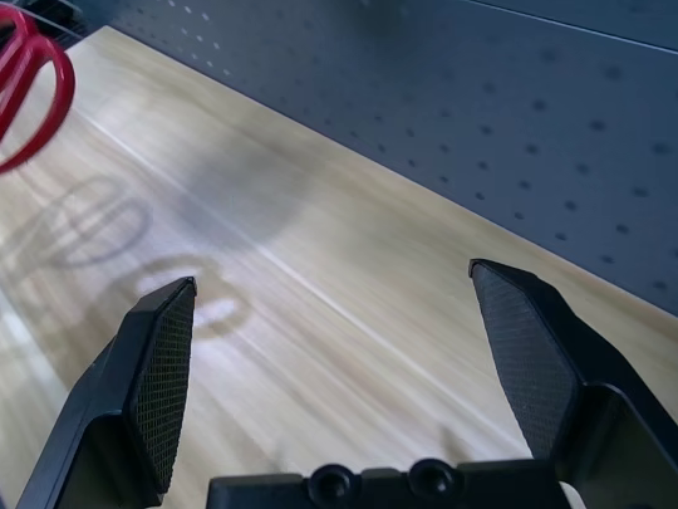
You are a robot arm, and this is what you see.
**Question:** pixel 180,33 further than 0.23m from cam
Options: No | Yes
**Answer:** Yes

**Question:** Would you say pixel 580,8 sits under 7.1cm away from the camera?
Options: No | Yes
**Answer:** No

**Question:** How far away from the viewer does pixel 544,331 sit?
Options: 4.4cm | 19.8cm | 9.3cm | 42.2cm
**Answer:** 9.3cm

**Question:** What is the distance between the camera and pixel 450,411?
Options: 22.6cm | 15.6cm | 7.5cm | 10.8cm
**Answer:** 22.6cm

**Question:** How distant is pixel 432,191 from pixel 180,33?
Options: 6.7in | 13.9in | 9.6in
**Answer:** 9.6in

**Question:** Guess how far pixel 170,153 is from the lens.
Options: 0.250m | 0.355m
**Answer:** 0.355m

